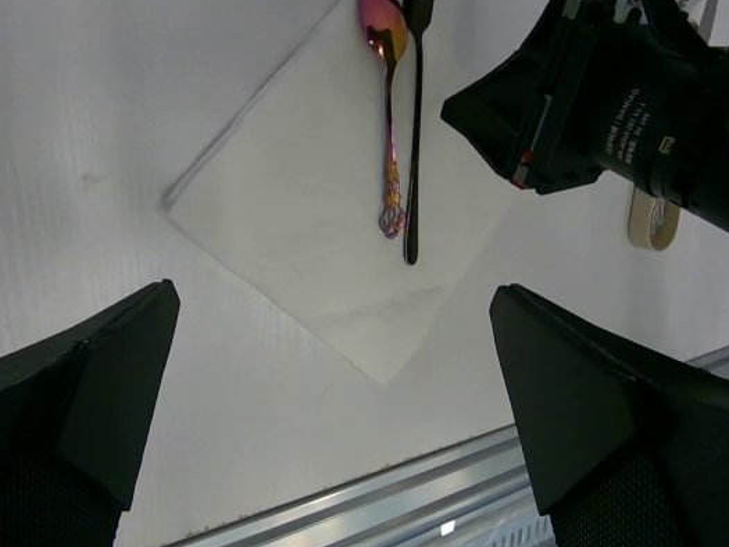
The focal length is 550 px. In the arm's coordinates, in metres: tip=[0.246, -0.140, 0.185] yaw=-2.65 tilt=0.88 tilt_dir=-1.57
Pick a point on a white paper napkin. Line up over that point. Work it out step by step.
White paper napkin: pixel (303, 200)
Going straight down, the gripper lands at: (180, 229)
Offset right in the image ≈ 0.073 m
Offset up in the image ≈ 0.013 m
Image right, in the arm's axes = (cos(yaw), sin(yaw)) = (cos(-2.65), sin(-2.65)) = (-0.882, -0.472)
Image up, in the arm's axes = (-sin(yaw), cos(yaw)) = (0.472, -0.882)
Move = offset right × image right + offset up × image up = 0.073 × (-0.882, -0.472) + 0.013 × (0.472, -0.882) = (-0.058, -0.046) m
New position = tip + move = (0.246, -0.140) + (-0.058, -0.046) = (0.188, -0.186) m
Distance to move = √((-0.058)² + (-0.046)²) = 0.074 m
Lined up before the move (within 0.02 m)? 0.074 ≥ 0.02, so no
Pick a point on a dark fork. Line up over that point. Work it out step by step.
Dark fork: pixel (415, 103)
Going straight down, the gripper lands at: (180, 229)
Offset right in the image ≈ 0.152 m
Offset up in the image ≈ 0.075 m
Image right, in the arm's axes = (cos(yaw), sin(yaw)) = (cos(-2.65), sin(-2.65)) = (-0.882, -0.472)
Image up, in the arm's axes = (-sin(yaw), cos(yaw)) = (0.472, -0.882)
Move = offset right × image right + offset up × image up = 0.152 × (-0.882, -0.472) + 0.075 × (0.472, -0.882) = (-0.099, -0.138) m
New position = tip + move = (0.246, -0.140) + (-0.099, -0.138) = (0.147, -0.278) m
Distance to move = √((-0.099)² + (-0.138)²) = 0.170 m
Lined up before the move (within 0.02 m)? 0.170 ≥ 0.02, so no
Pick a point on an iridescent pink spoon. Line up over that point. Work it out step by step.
Iridescent pink spoon: pixel (382, 27)
Going straight down, the gripper lands at: (180, 229)
Offset right in the image ≈ 0.118 m
Offset up in the image ≈ 0.116 m
Image right, in the arm's axes = (cos(yaw), sin(yaw)) = (cos(-2.65), sin(-2.65)) = (-0.882, -0.472)
Image up, in the arm's axes = (-sin(yaw), cos(yaw)) = (0.472, -0.882)
Move = offset right × image right + offset up × image up = 0.118 × (-0.882, -0.472) + 0.116 × (0.472, -0.882) = (-0.049, -0.158) m
New position = tip + move = (0.246, -0.140) + (-0.049, -0.158) = (0.197, -0.298) m
Distance to move = √((-0.049)² + (-0.158)²) = 0.165 m
Lined up before the move (within 0.02 m)? 0.165 ≥ 0.02, so no
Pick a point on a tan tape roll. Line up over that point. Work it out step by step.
Tan tape roll: pixel (650, 221)
Going straight down, the gripper lands at: (180, 229)
Offset right in the image ≈ 0.419 m
Offset up in the image ≈ -0.017 m
Image right, in the arm's axes = (cos(yaw), sin(yaw)) = (cos(-2.65), sin(-2.65)) = (-0.882, -0.472)
Image up, in the arm's axes = (-sin(yaw), cos(yaw)) = (0.472, -0.882)
Move = offset right × image right + offset up × image up = 0.419 × (-0.882, -0.472) + (-0.017) × (0.472, -0.882) = (-0.378, -0.183) m
New position = tip + move = (0.246, -0.140) + (-0.378, -0.183) = (-0.132, -0.323) m
Distance to move = √((-0.378)² + (-0.183)²) = 0.420 m
Lined up before the move (within 0.02 m)? 0.420 ≥ 0.02, so no
